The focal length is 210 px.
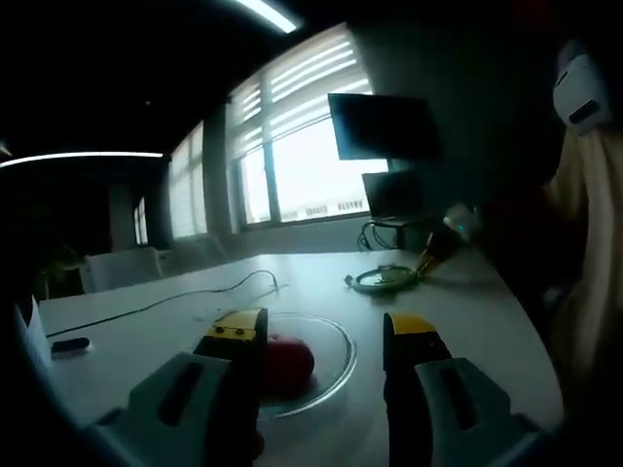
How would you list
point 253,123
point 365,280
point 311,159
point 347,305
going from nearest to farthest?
1. point 347,305
2. point 365,280
3. point 311,159
4. point 253,123

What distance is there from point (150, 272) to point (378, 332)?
1110 millimetres

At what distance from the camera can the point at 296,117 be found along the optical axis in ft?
5.469

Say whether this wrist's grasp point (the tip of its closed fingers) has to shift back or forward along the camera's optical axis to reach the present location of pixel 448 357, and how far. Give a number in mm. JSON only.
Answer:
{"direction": "back", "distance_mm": 68}

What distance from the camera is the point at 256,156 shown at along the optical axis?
201.5 cm

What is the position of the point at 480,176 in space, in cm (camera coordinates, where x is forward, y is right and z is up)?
(88.3, 93.3, 26.5)

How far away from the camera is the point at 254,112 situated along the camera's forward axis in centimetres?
195.3

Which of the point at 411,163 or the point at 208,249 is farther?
the point at 208,249

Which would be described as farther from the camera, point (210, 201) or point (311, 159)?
point (210, 201)

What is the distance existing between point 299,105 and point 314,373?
6.243 feet

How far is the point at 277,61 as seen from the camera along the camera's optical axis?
171.3 cm

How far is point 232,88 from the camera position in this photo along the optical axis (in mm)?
2090

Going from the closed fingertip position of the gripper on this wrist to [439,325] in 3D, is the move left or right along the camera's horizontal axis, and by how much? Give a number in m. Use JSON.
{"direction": "right", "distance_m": 0.182}

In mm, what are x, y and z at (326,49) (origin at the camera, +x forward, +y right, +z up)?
(1415, 88, 1625)

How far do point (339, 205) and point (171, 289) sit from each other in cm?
126.3

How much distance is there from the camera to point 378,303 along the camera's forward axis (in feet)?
1.215

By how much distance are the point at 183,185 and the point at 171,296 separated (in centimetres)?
331.4

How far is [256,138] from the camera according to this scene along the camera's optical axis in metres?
1.955

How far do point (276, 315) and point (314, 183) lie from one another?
1.386 m

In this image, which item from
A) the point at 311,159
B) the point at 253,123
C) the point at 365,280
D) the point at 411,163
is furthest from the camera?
the point at 253,123

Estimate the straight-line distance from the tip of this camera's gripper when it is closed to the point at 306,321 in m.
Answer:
0.248

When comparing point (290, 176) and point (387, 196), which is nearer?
point (387, 196)

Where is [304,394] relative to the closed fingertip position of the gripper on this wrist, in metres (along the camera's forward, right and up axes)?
(0.033, -0.011, -0.127)

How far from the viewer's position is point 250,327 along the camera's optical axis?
8.8 cm

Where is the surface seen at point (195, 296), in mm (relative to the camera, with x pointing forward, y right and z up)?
(507, -363, -218)

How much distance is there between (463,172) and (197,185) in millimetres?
3213

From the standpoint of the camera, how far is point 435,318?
0.257 m
